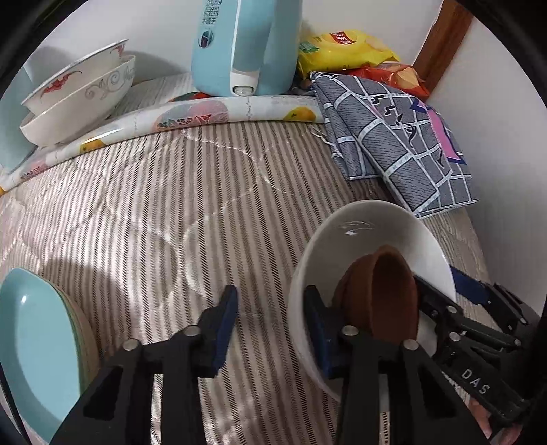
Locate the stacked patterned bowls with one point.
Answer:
(75, 99)

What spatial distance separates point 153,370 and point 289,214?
0.474 feet

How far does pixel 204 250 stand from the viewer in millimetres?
147

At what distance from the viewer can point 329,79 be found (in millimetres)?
171

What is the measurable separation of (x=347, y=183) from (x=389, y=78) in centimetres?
21.0

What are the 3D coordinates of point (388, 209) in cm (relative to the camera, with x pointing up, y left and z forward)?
(1.8, -7.5, 11.7)

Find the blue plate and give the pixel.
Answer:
(31, 339)

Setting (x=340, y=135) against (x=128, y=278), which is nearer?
(x=128, y=278)

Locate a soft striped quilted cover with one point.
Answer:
(154, 212)

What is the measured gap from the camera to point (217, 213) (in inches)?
6.33

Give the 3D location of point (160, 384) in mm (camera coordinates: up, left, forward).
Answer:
(-99, 74, 102)

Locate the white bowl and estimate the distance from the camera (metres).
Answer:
(362, 219), 0.123 metres

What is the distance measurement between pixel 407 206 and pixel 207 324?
0.571 feet

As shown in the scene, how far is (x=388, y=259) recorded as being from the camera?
4.46 inches

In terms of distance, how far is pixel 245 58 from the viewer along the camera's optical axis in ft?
0.474

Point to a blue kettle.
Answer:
(244,45)

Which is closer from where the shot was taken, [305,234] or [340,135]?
[305,234]

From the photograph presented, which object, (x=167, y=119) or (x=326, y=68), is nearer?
(x=167, y=119)

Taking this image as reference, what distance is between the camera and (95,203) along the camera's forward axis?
0.145 meters

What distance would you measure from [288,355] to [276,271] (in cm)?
6.1

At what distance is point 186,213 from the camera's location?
0.156 m

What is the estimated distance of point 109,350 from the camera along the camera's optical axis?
4.03 inches
